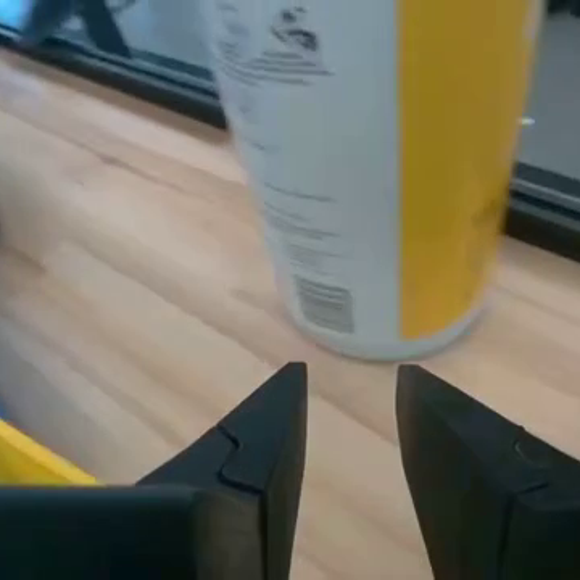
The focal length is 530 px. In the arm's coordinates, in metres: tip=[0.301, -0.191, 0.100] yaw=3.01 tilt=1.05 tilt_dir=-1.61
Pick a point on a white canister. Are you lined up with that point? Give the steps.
White canister: at (363, 161)
Where the gripper would land, going straight down: (386, 534)
Offset right in the picture ≈ 0.004 m
Offset up in the picture ≈ 0.073 m
Picture right, in the arm's axes = (cos(yaw), sin(yaw)) = (cos(3.01), sin(3.01)) = (-0.991, 0.131)
Picture up, in the arm's axes = (-sin(yaw), cos(yaw)) = (-0.131, -0.991)
Move = offset right × picture right + offset up × picture up = 0.004 × (-0.991, 0.131) + 0.073 × (-0.131, -0.991) = (-0.014, -0.072) m
New position = tip + move = (0.301, -0.191) + (-0.014, -0.072) = (0.287, -0.263) m
Length of the move = √((-0.014)² + (-0.072)²) = 0.073 m
Lined up (within 0.02 m)? 0.073 ≥ 0.02, so no
